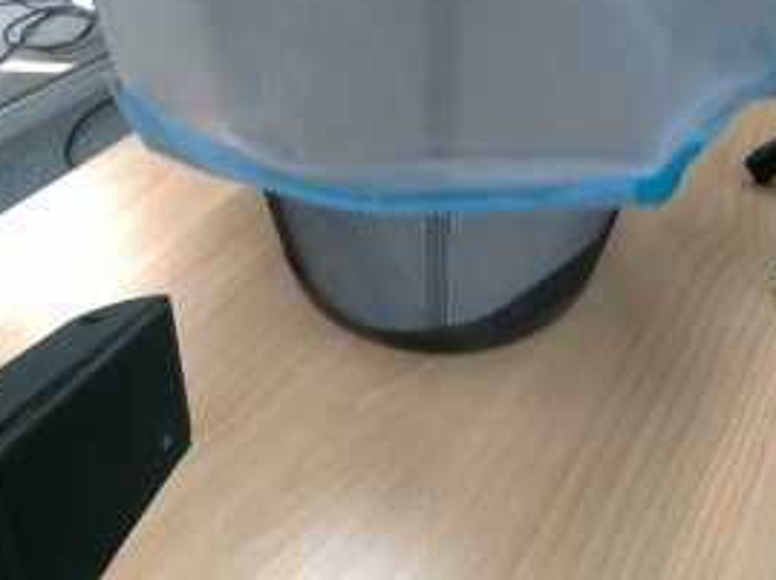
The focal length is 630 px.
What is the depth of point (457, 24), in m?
0.167
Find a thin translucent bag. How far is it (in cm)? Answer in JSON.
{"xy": [396, 96], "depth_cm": 18.7}
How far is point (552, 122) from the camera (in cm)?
19.3
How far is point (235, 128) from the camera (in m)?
0.216
